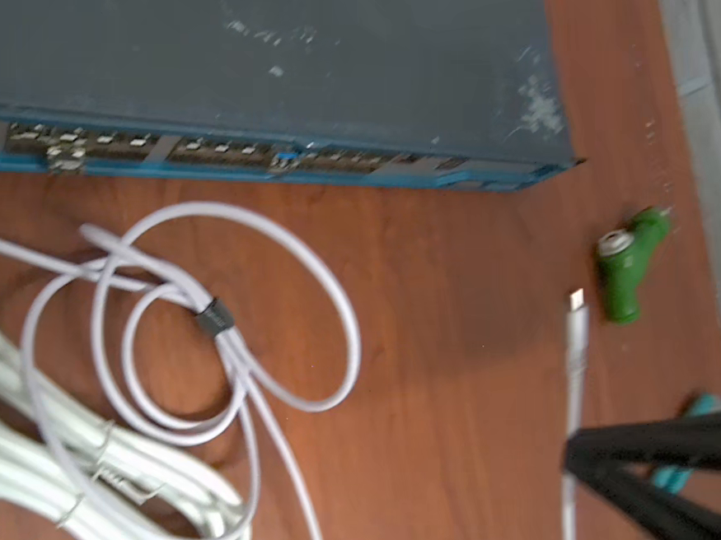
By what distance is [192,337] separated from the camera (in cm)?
25.2

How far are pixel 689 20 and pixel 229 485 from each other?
26.43 inches

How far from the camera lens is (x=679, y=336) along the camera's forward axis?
534 millimetres

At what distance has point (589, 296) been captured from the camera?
0.460 meters

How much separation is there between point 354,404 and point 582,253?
24.7 centimetres

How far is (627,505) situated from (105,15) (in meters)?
0.279

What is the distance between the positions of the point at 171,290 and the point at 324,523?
0.135 metres

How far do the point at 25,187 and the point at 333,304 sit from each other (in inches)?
6.30

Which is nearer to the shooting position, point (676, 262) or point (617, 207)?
point (617, 207)

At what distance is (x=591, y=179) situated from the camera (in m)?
0.491

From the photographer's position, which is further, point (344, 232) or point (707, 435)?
point (344, 232)

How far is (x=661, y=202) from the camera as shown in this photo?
558 mm

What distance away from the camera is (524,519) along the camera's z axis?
0.364 meters

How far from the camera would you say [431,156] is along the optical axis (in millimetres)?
325

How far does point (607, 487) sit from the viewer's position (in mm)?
246

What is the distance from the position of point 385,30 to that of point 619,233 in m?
0.260

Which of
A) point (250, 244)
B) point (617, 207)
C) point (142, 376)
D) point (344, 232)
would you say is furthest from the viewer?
point (617, 207)

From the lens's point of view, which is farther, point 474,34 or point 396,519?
point 474,34

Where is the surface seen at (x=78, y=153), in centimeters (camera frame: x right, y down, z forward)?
(-11.7, -4.5, 22.1)

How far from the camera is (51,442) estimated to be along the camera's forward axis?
172 millimetres

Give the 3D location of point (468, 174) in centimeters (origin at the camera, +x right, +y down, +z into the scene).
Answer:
(6.2, -5.2, 36.6)

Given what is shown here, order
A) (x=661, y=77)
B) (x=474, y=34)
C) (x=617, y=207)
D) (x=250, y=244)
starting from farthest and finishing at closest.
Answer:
(x=661, y=77)
(x=617, y=207)
(x=474, y=34)
(x=250, y=244)

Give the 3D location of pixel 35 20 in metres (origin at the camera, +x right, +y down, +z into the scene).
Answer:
(-0.119, -0.084, 0.197)
